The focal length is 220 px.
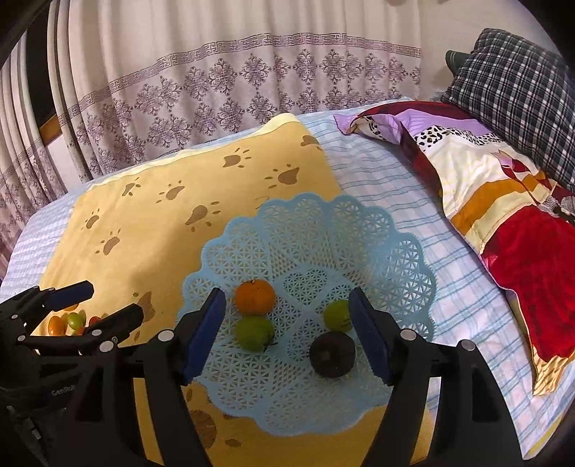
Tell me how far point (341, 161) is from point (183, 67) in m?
0.678

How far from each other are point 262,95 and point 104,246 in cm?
70.0

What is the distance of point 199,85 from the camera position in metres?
0.644

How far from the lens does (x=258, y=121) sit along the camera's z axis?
30.99 inches

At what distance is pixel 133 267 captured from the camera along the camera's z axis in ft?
0.898

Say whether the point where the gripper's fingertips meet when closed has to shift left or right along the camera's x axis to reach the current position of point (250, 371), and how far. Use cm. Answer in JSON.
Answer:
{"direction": "left", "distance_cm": 3.1}

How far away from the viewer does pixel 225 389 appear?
0.449 ft

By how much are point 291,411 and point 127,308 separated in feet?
0.456

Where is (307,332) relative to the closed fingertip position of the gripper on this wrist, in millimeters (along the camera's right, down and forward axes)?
(20, 52, 59)

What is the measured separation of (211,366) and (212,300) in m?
0.095

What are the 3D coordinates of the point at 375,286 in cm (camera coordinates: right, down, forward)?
(8.5, 4.8, 19.2)

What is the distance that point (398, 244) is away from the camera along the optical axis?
17.7 centimetres

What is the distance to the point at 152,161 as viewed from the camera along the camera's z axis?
19.55 inches

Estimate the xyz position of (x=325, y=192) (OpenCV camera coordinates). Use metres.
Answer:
(0.057, -0.063, 0.308)

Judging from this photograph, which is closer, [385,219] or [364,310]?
[364,310]

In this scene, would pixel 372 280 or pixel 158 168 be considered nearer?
pixel 372 280

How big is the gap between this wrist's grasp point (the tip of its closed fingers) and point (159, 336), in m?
0.077

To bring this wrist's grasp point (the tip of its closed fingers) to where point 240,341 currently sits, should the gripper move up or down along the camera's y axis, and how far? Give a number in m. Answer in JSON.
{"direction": "down", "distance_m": 0.056}

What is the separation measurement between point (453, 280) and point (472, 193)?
0.420ft

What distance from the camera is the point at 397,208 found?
28.2 cm

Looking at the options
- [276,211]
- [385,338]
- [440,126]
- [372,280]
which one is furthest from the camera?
[440,126]

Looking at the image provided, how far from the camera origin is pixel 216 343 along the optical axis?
17.6 centimetres

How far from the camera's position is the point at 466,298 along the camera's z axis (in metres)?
0.170

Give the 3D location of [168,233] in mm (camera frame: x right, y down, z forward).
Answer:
(-181, -4, 310)

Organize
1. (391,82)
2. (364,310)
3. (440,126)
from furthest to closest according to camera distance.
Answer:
1. (391,82)
2. (440,126)
3. (364,310)

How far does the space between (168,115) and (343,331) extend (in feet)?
3.098
